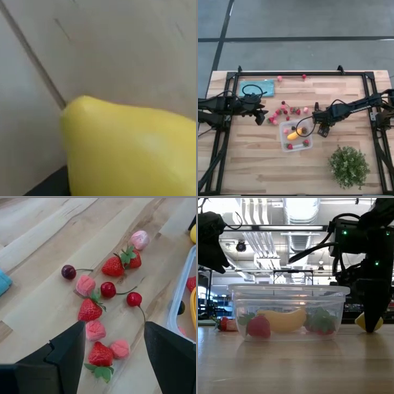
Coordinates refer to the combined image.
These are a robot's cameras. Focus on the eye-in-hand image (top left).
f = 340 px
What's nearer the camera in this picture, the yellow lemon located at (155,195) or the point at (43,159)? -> yellow lemon located at (155,195)
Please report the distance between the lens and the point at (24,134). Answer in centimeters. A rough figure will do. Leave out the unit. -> 11
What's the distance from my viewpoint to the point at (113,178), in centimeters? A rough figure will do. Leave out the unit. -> 8
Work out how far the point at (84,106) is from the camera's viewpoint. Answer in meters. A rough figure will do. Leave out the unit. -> 0.09
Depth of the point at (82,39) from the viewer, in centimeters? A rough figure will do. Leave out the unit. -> 11
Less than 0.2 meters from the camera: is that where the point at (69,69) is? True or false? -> true
